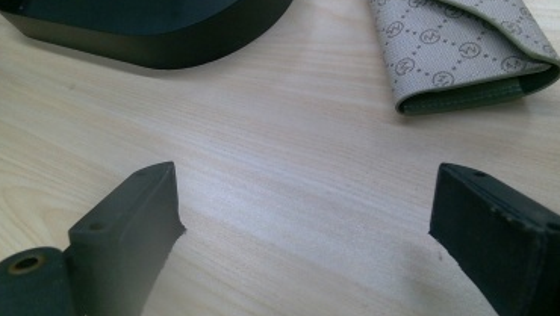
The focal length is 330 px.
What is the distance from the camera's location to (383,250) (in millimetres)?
131

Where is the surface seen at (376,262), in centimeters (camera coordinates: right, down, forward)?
(3.8, 4.1, 12.9)

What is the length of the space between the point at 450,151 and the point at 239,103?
0.109m

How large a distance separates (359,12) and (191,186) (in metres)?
0.142

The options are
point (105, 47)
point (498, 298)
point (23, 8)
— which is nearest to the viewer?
point (498, 298)

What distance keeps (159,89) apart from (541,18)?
21.3 cm

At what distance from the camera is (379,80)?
0.560 feet

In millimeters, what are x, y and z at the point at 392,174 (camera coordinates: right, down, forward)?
(49, 7, 145)

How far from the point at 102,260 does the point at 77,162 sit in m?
0.158

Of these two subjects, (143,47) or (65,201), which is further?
(143,47)

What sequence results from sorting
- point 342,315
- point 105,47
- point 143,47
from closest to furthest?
point 342,315 → point 143,47 → point 105,47

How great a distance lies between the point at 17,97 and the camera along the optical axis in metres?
0.242

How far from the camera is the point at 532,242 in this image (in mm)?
63

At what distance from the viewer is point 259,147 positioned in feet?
0.551

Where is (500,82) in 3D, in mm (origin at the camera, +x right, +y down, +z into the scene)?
(96, -33, 145)

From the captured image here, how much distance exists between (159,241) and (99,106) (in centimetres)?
16.7

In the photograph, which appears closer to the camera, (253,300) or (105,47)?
(253,300)

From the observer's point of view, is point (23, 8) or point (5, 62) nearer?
point (5, 62)

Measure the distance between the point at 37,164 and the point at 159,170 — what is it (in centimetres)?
16.3

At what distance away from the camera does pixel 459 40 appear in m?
0.145

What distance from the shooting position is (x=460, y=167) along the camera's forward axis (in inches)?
3.65

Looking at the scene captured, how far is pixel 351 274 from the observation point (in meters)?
0.129

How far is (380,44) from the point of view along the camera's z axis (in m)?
0.170
